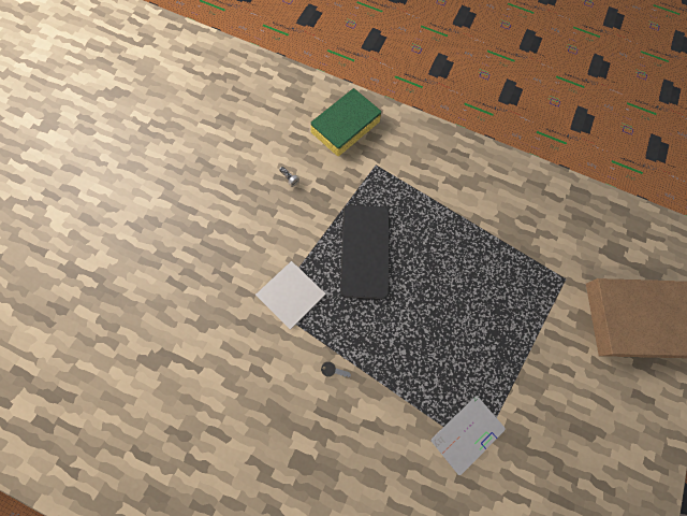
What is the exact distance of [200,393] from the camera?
53.0cm

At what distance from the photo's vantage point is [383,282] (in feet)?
1.903

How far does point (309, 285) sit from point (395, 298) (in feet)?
0.407

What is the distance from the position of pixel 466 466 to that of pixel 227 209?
48.3 centimetres

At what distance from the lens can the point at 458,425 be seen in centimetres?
52.9

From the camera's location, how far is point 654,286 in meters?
0.573

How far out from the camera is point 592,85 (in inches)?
67.00

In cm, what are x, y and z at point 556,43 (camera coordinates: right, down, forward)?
(92.7, -93.1, 176.9)

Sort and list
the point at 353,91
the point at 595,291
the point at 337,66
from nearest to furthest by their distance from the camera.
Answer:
the point at 595,291, the point at 353,91, the point at 337,66

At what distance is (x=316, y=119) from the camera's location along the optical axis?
0.642 metres

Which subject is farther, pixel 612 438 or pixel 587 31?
pixel 587 31

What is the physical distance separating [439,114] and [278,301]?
131.7 centimetres

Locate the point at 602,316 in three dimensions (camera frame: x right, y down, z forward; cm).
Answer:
(35.7, 8.1, 56.1)

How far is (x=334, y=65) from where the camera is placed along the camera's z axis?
1.681 metres

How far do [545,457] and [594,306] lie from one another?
8.57 inches

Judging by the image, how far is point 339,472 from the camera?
0.507 metres

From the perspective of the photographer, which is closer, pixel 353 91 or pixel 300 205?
pixel 300 205

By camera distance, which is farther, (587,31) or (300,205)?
(587,31)

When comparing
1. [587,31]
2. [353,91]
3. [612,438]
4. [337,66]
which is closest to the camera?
[612,438]

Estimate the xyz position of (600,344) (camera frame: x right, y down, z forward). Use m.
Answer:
(0.356, 0.120, 0.563)

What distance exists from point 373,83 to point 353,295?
133.2 cm

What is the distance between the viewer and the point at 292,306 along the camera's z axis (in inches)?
22.34

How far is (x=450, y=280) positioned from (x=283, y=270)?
0.794 ft
